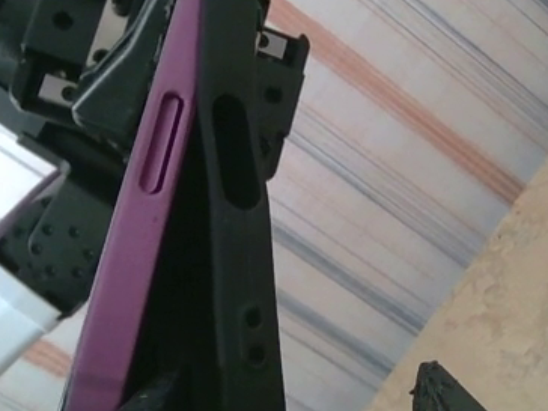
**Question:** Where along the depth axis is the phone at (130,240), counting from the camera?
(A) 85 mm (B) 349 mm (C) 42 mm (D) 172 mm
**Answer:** (A) 85 mm

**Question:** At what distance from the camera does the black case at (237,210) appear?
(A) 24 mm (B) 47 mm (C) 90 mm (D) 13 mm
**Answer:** (C) 90 mm

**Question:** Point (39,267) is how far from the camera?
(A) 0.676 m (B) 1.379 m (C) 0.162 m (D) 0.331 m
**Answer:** (D) 0.331 m

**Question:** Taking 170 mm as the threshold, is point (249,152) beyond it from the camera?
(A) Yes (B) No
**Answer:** (B) No

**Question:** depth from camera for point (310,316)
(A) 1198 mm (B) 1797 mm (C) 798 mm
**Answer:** (C) 798 mm

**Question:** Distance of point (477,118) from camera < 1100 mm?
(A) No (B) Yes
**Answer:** (B) Yes

